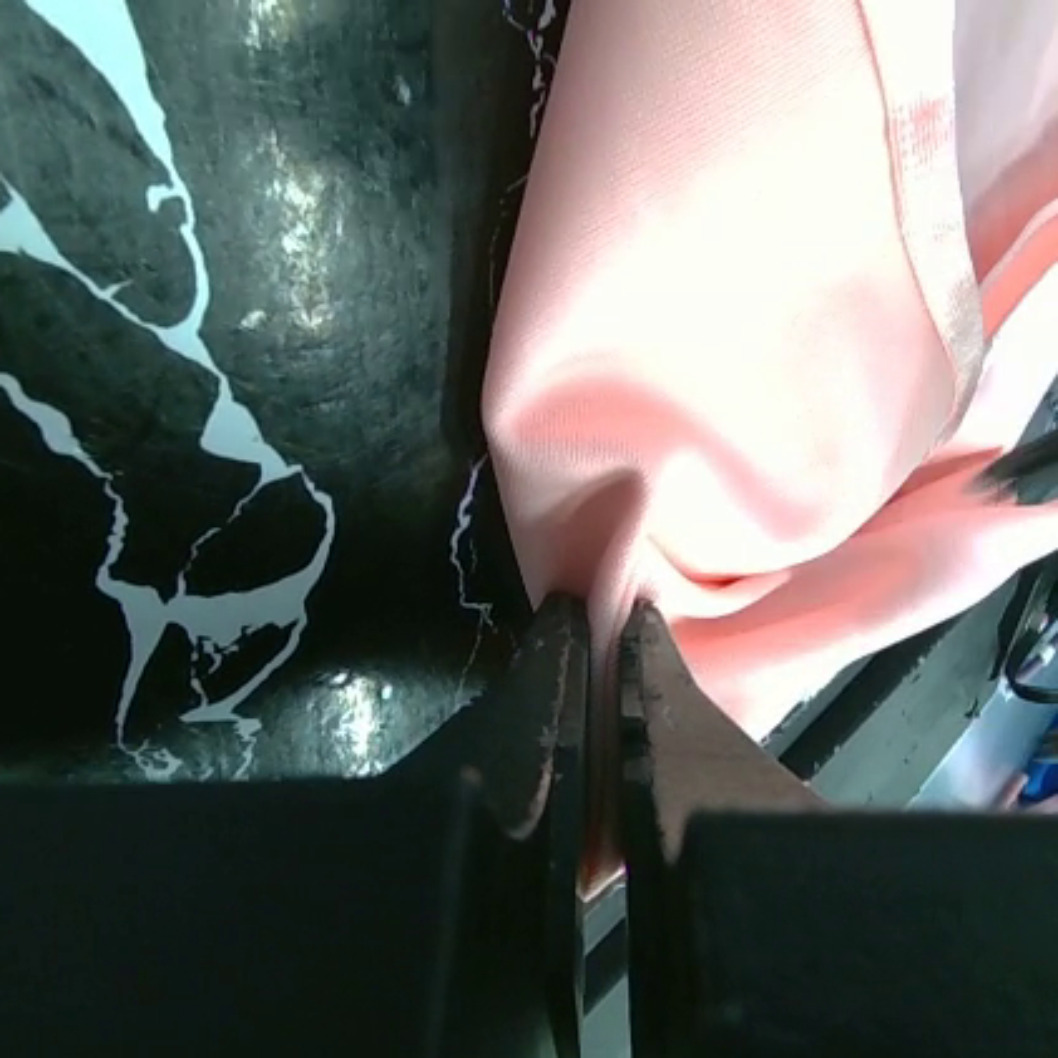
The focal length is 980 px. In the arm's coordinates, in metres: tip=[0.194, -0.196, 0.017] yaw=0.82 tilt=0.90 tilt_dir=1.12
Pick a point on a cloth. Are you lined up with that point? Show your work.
Cloth: at (875, 129)
Going straight down, the gripper lands at: (562, 589)
Gap right in the image ≈ 0.043 m
Gap up in the image ≈ 0.066 m
Image right, in the arm's axes = (cos(yaw), sin(yaw)) = (cos(0.82), sin(0.82)) = (0.682, 0.731)
Image up, in the arm's axes = (-sin(yaw), cos(yaw)) = (-0.731, 0.682)
Move = gap right × image right + gap up × image up = 0.043 × (0.682, 0.731) + 0.066 × (-0.731, 0.682) = (-0.019, 0.076) m
New position = tip + move = (0.194, -0.196) + (-0.019, 0.076) = (0.175, -0.120) m
Distance to move = √((-0.019)² + 0.076²) = 0.078 m
Lined up (within 0.02 m)? 0.078 ≥ 0.02, so no
